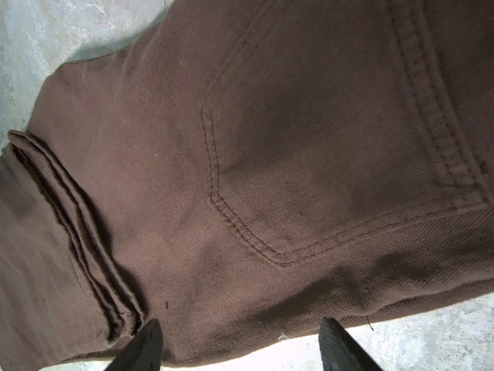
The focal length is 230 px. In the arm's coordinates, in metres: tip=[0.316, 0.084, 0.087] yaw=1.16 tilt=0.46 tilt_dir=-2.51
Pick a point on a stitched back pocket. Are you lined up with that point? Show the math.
Stitched back pocket: pixel (340, 157)
Spot straight below the gripper: (269, 269)
Offset right in the image ≈ 0.034 m
Offset up in the image ≈ 0.064 m
Image right, in the arm's axes = (cos(yaw), sin(yaw)) = (cos(1.16), sin(1.16)) = (0.399, 0.917)
Image up, in the arm's axes = (-sin(yaw), cos(yaw)) = (-0.917, 0.399)
Move = offset right · image right + offset up · image up = 0.034 · (0.399, 0.917) + 0.064 · (-0.917, 0.399) = (-0.045, 0.057) m
New position = tip + move = (0.316, 0.084) + (-0.045, 0.057) = (0.271, 0.141) m
Distance to move = √((-0.045)² + 0.057²) = 0.073 m
Lined up (within 0.02 m)? 0.073 ≥ 0.02, so no
